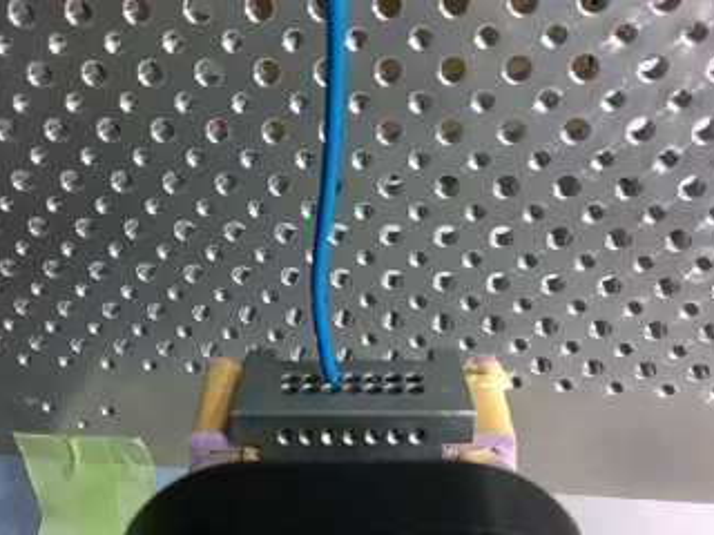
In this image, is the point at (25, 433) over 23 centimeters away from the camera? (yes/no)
yes
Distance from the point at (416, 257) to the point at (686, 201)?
9.5 centimeters
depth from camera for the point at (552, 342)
26.8 centimeters
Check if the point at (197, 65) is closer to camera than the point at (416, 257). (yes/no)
yes
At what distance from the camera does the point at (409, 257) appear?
25.5 centimeters
